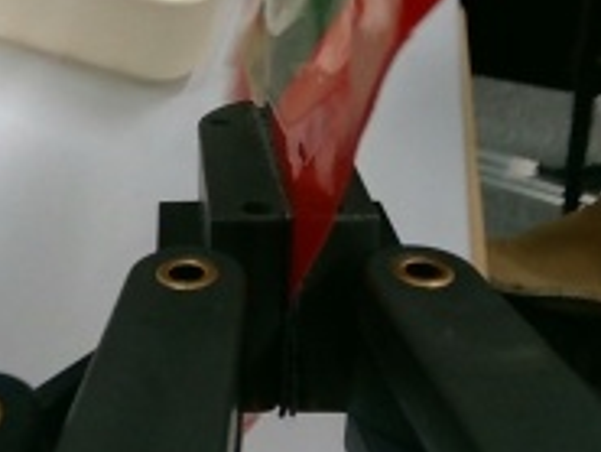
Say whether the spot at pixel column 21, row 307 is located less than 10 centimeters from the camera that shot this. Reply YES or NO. NO
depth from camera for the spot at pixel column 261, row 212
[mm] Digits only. 88
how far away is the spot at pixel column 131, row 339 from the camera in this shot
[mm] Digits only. 66
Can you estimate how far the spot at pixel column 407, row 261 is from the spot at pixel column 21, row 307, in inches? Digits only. 7.5
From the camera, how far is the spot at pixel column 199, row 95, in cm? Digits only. 33.7
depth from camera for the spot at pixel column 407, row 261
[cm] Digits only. 8.0
